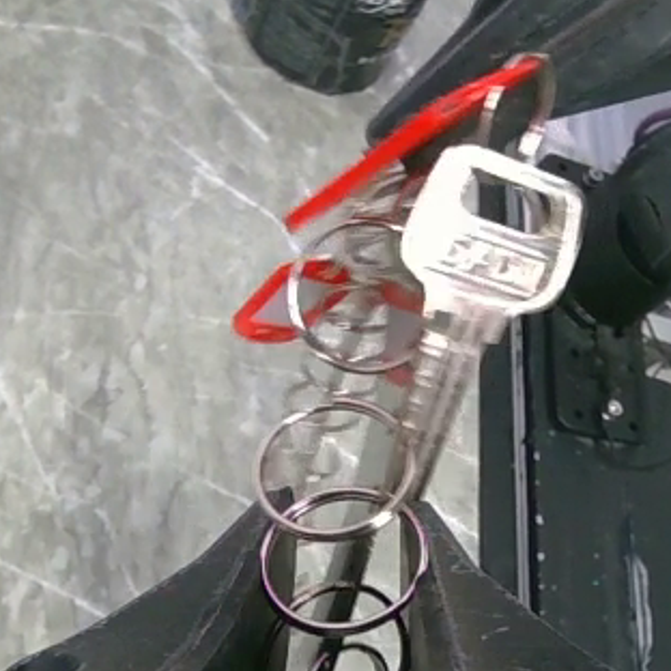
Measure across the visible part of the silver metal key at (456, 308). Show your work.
True size: about 4.0 cm
Opposite edges: (402, 418), (529, 164)
Size in pixels = sqrt((529 - 402)^2 + (418 - 164)^2) = 284 px
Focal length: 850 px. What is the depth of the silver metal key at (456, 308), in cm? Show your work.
Depth = focal length * true size / size in pixels = 850 * 4.0 / 284 = 12.0 cm
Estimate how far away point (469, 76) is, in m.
0.12
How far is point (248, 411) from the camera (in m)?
0.42
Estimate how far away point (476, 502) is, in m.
0.46
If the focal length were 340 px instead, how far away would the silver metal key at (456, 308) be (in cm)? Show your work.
Depth = focal length * true size / size in pixels = 340 * 4.0 / 284 = 4.8 cm
